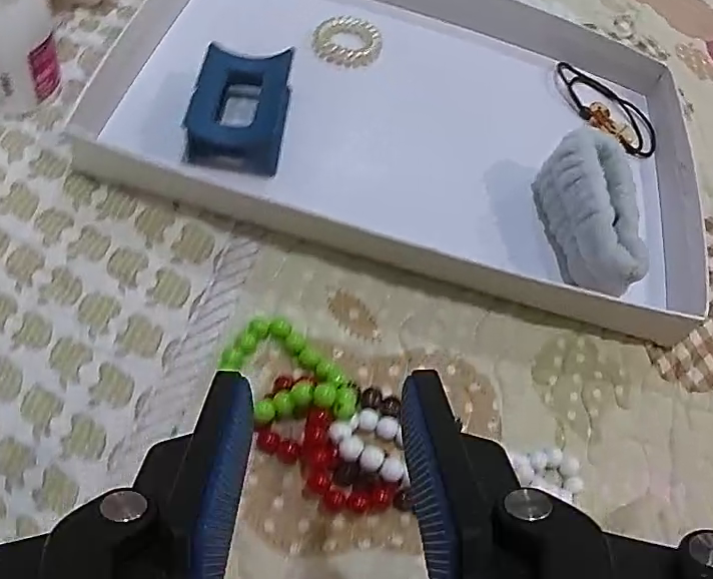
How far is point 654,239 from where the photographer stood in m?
0.341

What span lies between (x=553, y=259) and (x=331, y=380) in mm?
141

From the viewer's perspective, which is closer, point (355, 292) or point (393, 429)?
point (393, 429)

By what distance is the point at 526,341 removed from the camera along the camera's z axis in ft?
0.969

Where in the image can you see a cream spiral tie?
(344,40)

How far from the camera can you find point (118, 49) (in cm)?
29.2

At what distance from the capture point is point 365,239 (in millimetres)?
276

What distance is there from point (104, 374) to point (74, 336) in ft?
0.075

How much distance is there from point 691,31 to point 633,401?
380 mm

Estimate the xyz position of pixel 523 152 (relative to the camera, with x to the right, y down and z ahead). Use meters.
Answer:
(0.099, -0.079, 0.348)

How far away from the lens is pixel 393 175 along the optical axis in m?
0.321

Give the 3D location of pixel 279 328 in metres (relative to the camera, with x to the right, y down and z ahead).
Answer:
(-0.033, 0.017, 0.269)

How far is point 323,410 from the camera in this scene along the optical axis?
24.4cm

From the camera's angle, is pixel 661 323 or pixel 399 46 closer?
pixel 661 323

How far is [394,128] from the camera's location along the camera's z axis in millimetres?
337

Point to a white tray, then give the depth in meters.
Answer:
(149, 170), 0.270 meters

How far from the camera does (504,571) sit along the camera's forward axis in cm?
7.3

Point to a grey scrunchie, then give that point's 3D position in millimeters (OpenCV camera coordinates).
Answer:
(595,210), at (117, -37, 284)

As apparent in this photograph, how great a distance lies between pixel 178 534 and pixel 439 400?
5.3 cm

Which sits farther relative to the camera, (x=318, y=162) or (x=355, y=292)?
(x=318, y=162)
